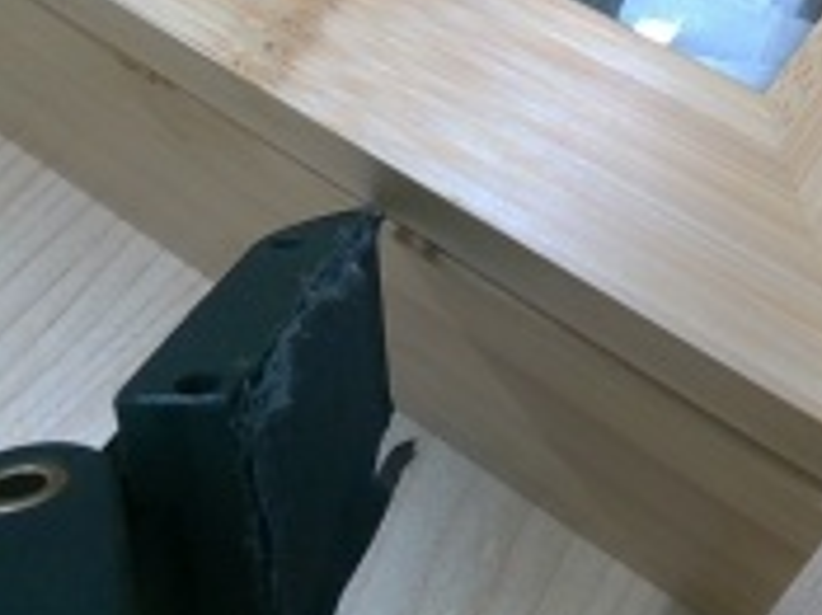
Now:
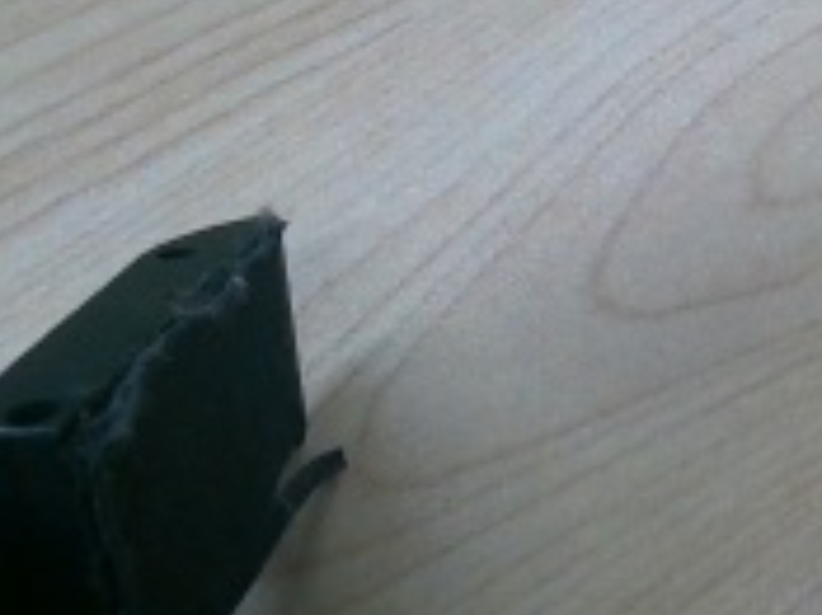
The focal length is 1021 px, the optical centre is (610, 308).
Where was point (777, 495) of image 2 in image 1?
out of view
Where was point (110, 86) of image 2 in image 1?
out of view
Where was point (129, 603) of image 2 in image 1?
on the gripper
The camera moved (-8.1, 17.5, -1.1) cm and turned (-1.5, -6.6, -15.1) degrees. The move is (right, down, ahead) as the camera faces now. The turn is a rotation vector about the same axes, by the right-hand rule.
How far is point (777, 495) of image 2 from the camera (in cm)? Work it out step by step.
Match in image 1: out of view, so can't triangulate
Depth: about 9.8 cm
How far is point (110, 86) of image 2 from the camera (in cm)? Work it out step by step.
Match in image 1: out of view, so can't triangulate
Depth: about 11.8 cm
